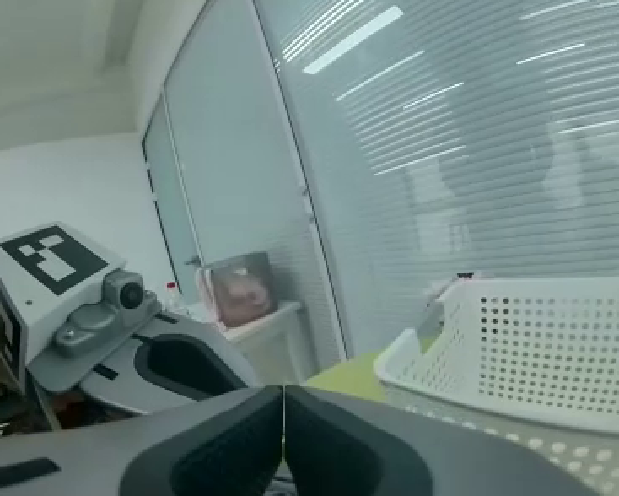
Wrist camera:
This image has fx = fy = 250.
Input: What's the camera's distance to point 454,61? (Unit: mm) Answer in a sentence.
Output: From where the picture was taken, point 454,61 is about 486 mm away.
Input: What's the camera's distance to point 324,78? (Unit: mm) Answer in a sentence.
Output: From where the picture was taken, point 324,78 is about 719 mm away.
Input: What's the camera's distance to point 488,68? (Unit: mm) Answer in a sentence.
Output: From where the picture was taken, point 488,68 is about 446 mm away.
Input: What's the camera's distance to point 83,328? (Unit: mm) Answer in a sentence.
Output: From where the picture was taken, point 83,328 is about 104 mm away.
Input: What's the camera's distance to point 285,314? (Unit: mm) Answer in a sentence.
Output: From where the picture was taken, point 285,314 is about 985 mm away.
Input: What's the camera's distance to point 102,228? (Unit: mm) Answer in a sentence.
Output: From where the picture was taken, point 102,228 is about 1971 mm away.
